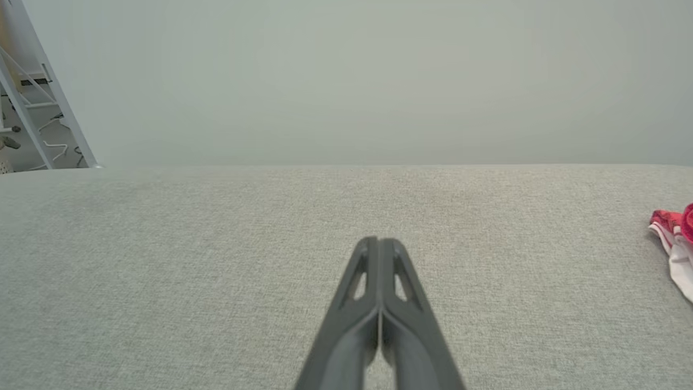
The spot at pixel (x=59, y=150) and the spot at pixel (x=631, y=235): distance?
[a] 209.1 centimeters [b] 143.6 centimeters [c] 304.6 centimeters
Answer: a
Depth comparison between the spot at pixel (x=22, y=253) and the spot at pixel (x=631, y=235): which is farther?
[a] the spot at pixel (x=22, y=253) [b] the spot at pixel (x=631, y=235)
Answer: a
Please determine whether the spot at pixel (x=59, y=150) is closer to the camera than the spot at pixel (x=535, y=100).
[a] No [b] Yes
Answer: a
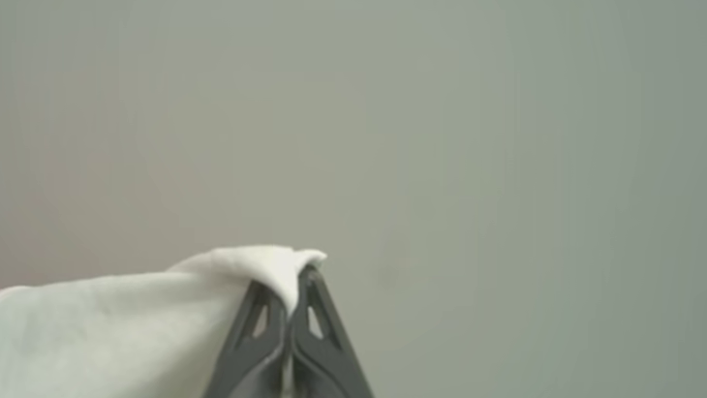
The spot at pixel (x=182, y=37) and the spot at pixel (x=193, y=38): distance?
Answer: 0.6 centimeters.
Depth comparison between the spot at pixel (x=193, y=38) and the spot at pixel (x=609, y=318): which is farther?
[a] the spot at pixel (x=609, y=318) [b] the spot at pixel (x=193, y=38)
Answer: a
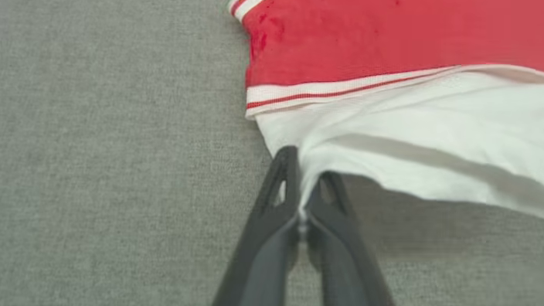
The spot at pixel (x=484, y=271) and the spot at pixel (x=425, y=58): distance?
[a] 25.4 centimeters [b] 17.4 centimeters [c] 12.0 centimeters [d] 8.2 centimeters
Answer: c
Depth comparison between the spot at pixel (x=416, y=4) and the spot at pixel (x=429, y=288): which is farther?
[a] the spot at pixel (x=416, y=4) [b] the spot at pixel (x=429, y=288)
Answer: a
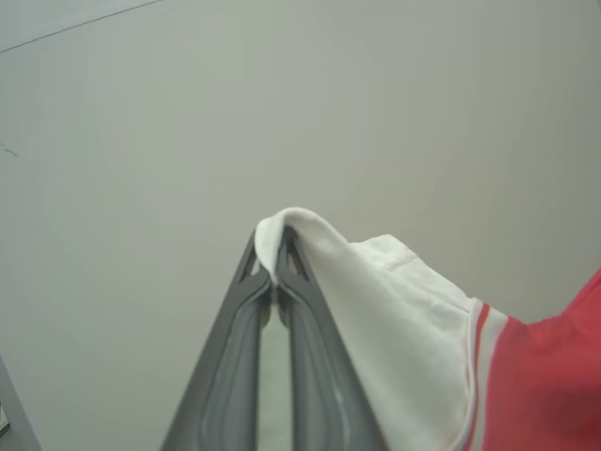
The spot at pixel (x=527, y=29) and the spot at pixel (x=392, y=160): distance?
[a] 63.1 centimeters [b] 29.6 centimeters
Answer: b
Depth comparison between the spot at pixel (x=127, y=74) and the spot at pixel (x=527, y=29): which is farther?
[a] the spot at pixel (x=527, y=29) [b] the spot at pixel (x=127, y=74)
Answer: a
